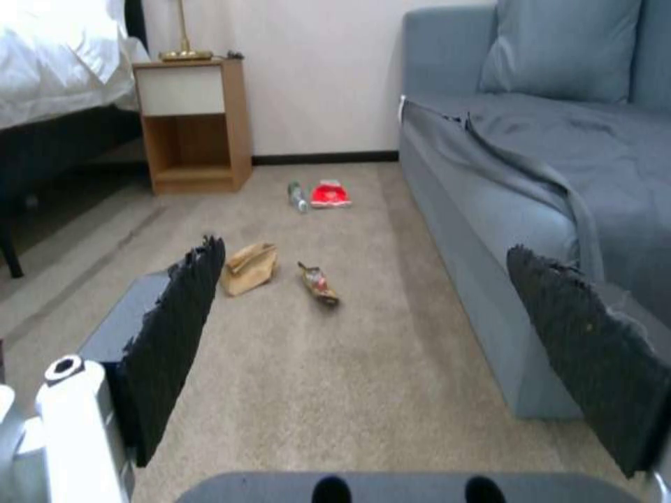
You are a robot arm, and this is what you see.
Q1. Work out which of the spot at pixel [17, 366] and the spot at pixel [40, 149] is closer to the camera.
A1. Between the spot at pixel [17, 366] and the spot at pixel [40, 149], the one more in the foreground is the spot at pixel [17, 366].

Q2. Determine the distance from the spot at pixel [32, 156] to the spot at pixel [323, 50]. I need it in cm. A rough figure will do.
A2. The direct distance between the spot at pixel [32, 156] and the spot at pixel [323, 50] works out to 128 cm.

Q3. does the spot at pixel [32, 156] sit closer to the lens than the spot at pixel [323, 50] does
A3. yes

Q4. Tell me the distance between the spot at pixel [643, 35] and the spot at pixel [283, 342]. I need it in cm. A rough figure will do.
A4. Measured in 3D, the distance from the spot at pixel [643, 35] to the spot at pixel [283, 342] is 126 cm.

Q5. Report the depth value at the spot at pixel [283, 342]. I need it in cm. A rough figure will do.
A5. The spot at pixel [283, 342] lies at roughly 77 cm from the camera.

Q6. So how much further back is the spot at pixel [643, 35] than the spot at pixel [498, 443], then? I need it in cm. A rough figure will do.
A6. The depth of the spot at pixel [643, 35] exceeds that of the spot at pixel [498, 443] by 47 cm.

